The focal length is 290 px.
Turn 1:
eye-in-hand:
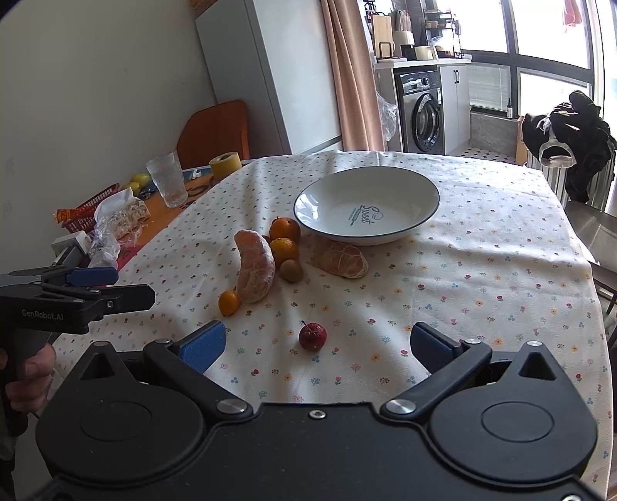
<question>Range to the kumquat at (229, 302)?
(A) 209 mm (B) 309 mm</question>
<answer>(B) 309 mm</answer>
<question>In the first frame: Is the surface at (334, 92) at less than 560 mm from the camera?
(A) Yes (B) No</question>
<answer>(B) No</answer>
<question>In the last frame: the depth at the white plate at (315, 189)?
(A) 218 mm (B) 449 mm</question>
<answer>(B) 449 mm</answer>
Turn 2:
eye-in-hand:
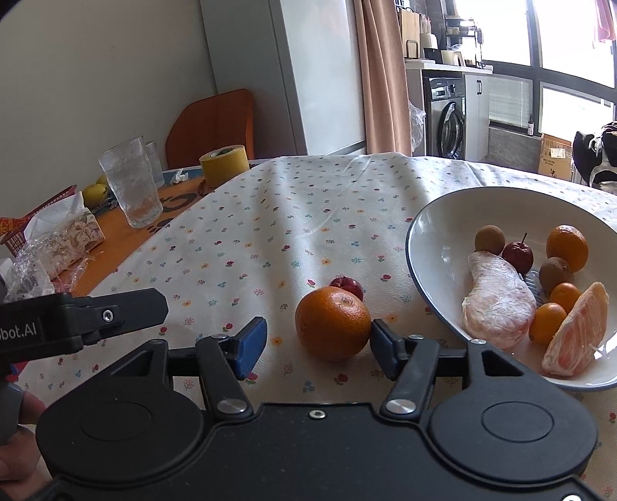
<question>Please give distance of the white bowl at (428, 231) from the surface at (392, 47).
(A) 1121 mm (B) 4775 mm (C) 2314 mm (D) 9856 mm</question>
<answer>(A) 1121 mm</answer>
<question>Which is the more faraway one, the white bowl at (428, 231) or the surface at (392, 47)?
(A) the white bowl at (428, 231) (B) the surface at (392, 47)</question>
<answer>(B) the surface at (392, 47)</answer>
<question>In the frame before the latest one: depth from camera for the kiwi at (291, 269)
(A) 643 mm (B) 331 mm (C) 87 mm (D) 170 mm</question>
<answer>(B) 331 mm</answer>
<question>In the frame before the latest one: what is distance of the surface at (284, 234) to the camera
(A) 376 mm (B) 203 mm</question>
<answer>(A) 376 mm</answer>
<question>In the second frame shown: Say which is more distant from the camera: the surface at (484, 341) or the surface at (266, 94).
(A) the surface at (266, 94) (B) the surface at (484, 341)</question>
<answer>(A) the surface at (266, 94)</answer>
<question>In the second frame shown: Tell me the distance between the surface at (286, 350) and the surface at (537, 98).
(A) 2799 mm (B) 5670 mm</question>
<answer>(A) 2799 mm</answer>
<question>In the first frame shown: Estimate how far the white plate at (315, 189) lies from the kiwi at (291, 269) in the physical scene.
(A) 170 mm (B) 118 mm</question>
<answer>(A) 170 mm</answer>
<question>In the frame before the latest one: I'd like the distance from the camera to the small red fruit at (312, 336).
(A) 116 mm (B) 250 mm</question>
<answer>(B) 250 mm</answer>
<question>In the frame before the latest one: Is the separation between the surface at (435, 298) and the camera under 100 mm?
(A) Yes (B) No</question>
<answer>(B) No</answer>
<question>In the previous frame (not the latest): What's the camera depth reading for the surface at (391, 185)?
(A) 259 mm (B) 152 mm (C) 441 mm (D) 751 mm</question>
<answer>(C) 441 mm</answer>
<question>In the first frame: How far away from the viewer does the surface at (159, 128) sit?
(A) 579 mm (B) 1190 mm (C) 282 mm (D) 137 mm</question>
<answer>(B) 1190 mm</answer>
